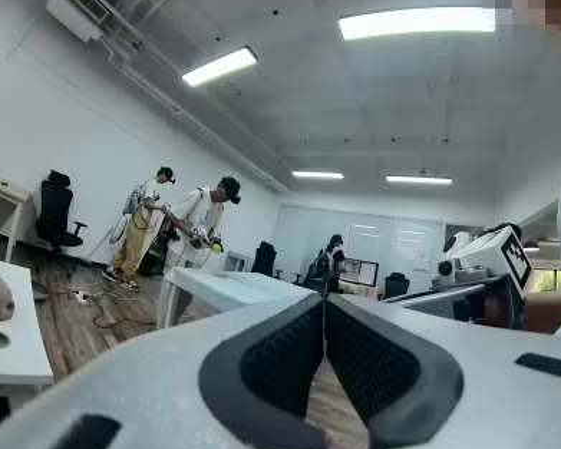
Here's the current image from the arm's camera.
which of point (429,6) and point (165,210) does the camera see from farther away Point (165,210).
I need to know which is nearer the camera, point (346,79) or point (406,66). Point (406,66).
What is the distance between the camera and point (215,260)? 495 cm.
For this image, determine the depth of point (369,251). 487 cm.
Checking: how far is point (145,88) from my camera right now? 280 cm.
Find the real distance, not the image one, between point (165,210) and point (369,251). 436 cm.
